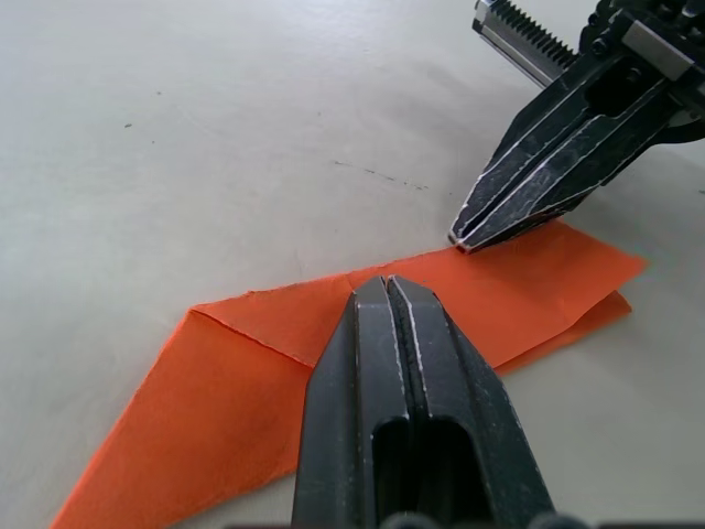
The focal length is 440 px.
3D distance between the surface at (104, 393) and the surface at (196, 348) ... 0.8in.
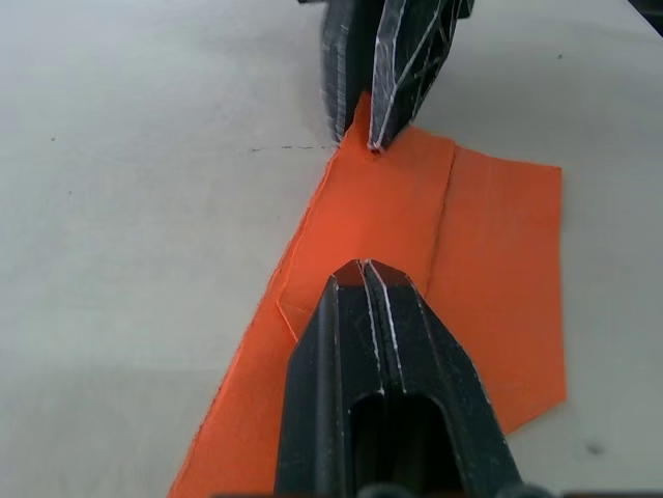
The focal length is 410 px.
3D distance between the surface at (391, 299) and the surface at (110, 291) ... 2.8in.
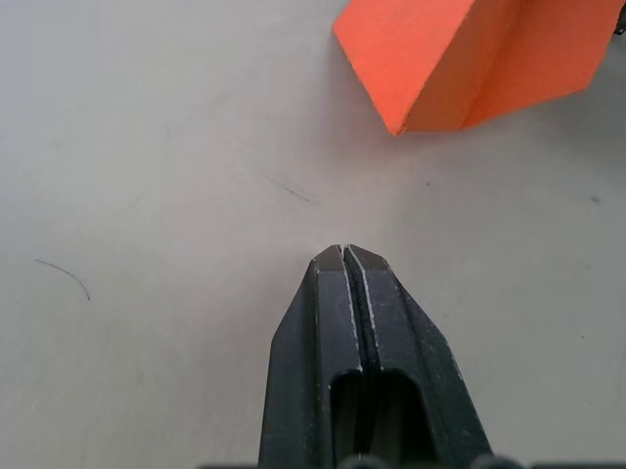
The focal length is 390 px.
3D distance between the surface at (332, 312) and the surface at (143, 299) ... 2.2in.
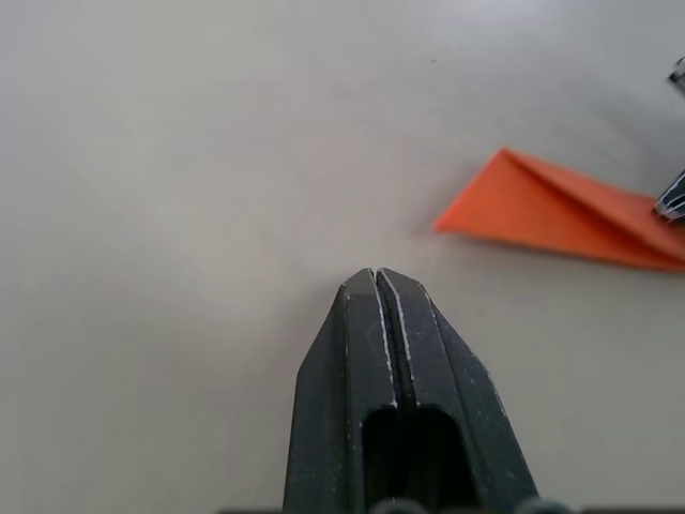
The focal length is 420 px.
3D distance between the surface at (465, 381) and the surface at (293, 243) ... 2.4in.
